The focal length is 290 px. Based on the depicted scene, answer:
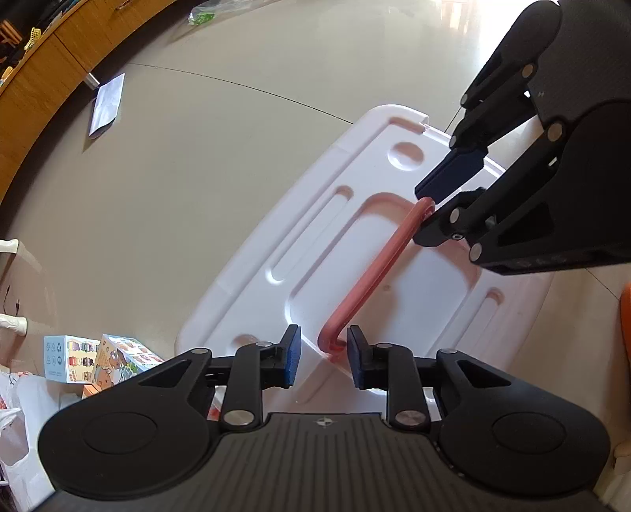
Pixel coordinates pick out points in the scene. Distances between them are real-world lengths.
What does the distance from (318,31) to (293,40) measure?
65 millimetres

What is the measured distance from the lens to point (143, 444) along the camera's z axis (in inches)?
1.72

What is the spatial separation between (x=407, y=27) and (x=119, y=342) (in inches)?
31.57

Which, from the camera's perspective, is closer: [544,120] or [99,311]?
[544,120]

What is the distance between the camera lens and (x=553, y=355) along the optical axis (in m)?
0.270

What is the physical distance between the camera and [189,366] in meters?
0.084

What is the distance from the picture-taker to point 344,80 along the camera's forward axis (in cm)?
44.3

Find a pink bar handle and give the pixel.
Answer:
(375, 268)

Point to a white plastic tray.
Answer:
[355,252]

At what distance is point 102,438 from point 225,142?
481 mm

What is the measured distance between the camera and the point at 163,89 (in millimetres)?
549

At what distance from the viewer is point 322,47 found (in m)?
0.487

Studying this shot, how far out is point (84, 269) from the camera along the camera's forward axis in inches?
16.98

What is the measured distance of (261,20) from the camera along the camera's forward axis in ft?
1.895

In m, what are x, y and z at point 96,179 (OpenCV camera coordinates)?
(-0.511, -0.190, 0.501)

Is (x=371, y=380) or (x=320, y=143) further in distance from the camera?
(x=320, y=143)

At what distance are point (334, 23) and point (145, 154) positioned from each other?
514 mm

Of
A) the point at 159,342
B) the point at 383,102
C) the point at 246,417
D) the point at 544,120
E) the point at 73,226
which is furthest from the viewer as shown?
the point at 73,226

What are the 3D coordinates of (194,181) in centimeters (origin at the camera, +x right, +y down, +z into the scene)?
(-20.6, -13.2, 43.1)
